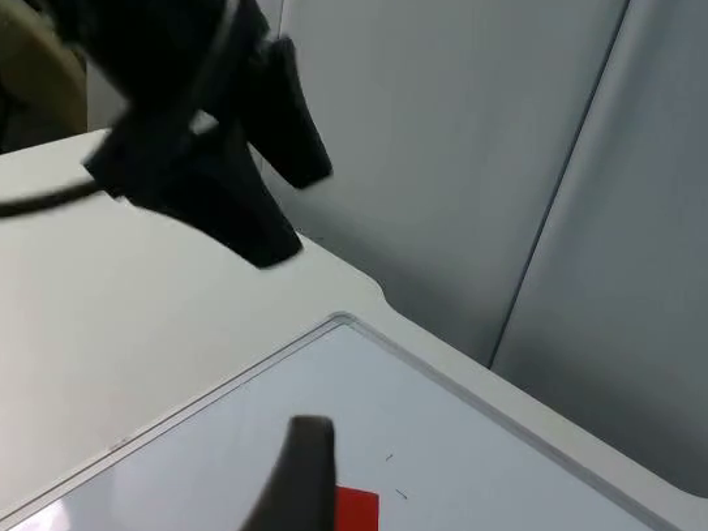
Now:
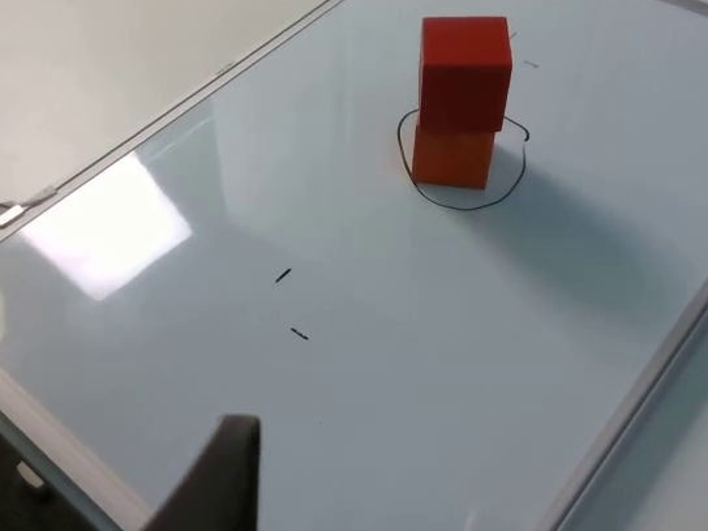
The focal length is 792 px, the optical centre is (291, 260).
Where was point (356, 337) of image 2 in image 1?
out of view
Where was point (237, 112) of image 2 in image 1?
[121, 499]
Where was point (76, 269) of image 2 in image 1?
out of view
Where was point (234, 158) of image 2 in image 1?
out of view
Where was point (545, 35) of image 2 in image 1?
[417, 462]
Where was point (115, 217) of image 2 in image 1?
out of view
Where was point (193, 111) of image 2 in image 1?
[78, 490]
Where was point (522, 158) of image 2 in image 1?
out of view
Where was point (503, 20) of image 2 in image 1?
[376, 499]
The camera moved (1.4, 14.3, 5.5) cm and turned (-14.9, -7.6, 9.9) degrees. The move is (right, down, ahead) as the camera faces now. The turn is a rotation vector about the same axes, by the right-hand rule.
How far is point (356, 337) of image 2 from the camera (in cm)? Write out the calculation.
In image 1: out of view, so can't triangulate
Estimated depth: about 45.5 cm
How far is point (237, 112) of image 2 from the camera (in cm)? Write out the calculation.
In image 1: (121, 499)
Lens distortion: small
Corrected for the turn = (121, 499) rotated by (14.9, 7.6, -9.9) degrees = (257, 300)
Shift in y = 300 - 112 = 188 px
Pixels from centre = 300 - 260 = 40 px
Depth = (focal length * move down - pixels from centre * move ahead) / shift = (792 * 14.3 - 40 * 5.5) / 188 = (11325.6 - 220) / 188 = 11105.6 / 188 = 59.1 cm
